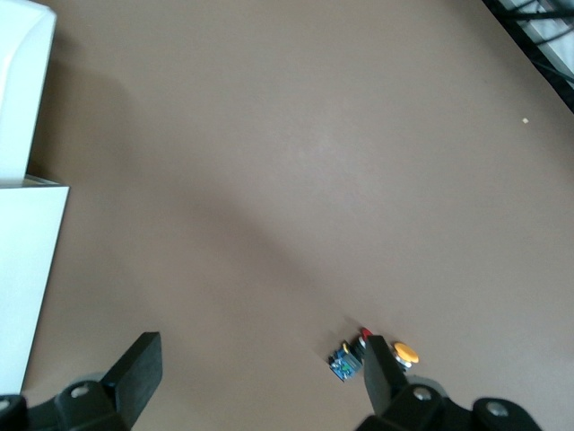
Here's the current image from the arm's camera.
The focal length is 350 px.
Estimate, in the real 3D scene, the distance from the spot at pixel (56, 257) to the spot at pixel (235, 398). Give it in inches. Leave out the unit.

13.8

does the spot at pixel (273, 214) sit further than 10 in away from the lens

Yes

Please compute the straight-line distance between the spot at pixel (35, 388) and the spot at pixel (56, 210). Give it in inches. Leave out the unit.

11.5

